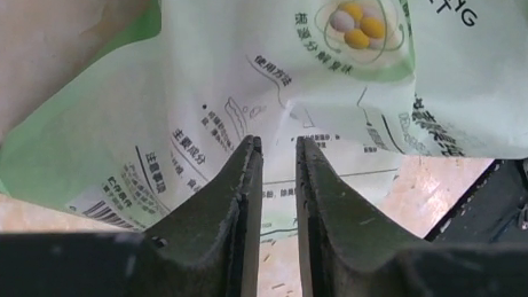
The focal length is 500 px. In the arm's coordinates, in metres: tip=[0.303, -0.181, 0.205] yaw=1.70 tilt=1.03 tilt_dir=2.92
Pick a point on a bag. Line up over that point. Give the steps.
Bag: at (351, 28)
Spot straight below the gripper: (209, 142)
Gap right in the image: about 0.030 m
Gap up in the image: about 0.040 m
Image right, in the arm's axes = (cos(yaw), sin(yaw)) = (cos(1.70), sin(1.70)) = (-0.129, 0.992)
Image up, in the arm's axes = (-sin(yaw), cos(yaw)) = (-0.992, -0.129)
Move = gap right * image right + gap up * image up = 0.030 * (-0.129, 0.992) + 0.040 * (-0.992, -0.129) = (-0.044, 0.025) m
Goal = tip + move = (0.303, -0.181) + (-0.044, 0.025) = (0.259, -0.156) m
Distance to move = sqrt((-0.044)^2 + 0.025^2) = 0.051 m
Already lined up (within 0.02 m)? 0.051 >= 0.02, so no
